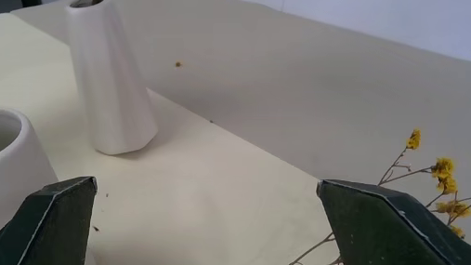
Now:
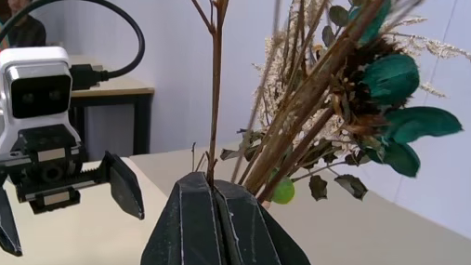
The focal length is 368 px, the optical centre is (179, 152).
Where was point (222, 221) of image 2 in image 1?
on the gripper
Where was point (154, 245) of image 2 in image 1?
on the gripper
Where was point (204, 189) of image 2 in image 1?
on the gripper
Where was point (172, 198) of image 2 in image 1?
on the gripper
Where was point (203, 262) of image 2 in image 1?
on the gripper
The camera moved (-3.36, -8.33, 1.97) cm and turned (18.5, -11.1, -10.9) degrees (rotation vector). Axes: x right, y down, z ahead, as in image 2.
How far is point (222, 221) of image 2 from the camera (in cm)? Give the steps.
In image 1: it moves with the camera, so can't triangulate
Depth ≈ 7.4 cm
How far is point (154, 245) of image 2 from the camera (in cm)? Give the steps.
In image 1: it moves with the camera, so can't triangulate
Depth ≈ 7.1 cm
